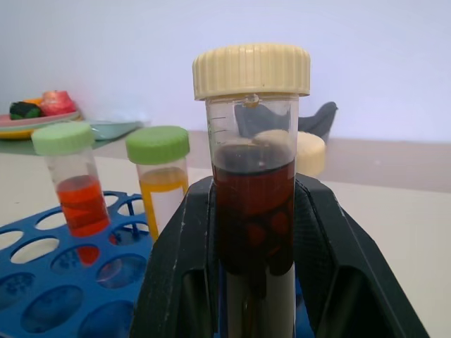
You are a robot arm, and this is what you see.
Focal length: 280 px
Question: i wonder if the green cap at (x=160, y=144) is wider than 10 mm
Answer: yep

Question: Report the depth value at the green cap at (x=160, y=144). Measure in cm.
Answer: approx. 14.5 cm

